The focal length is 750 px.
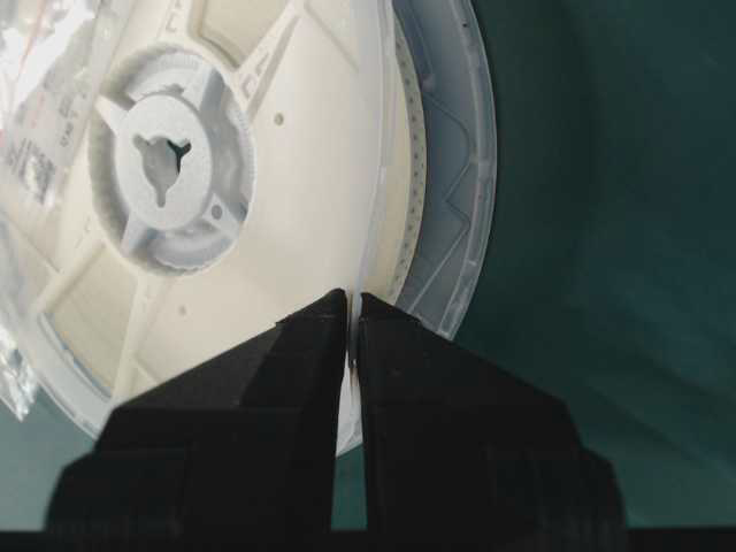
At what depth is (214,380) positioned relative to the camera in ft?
0.319

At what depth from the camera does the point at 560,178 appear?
0.491 feet

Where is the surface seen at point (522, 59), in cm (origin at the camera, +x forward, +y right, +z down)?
(15.8, 3.4, -4.8)

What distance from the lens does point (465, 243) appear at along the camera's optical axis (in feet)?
0.569

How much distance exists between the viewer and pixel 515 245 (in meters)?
0.168

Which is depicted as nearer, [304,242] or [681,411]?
[681,411]

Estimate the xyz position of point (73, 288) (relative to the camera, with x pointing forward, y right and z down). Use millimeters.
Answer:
(226, -88, 0)

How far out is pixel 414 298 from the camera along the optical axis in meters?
0.179

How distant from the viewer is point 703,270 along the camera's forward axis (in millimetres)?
139

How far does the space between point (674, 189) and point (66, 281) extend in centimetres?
17.3

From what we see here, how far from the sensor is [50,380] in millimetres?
237

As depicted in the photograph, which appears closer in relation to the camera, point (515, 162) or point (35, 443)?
point (515, 162)

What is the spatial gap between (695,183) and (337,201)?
79 millimetres

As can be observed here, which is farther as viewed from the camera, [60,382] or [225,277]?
[60,382]

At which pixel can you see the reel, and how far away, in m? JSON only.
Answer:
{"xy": [289, 174], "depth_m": 0.183}

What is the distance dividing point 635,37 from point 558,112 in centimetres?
1.9

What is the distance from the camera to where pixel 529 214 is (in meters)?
0.157
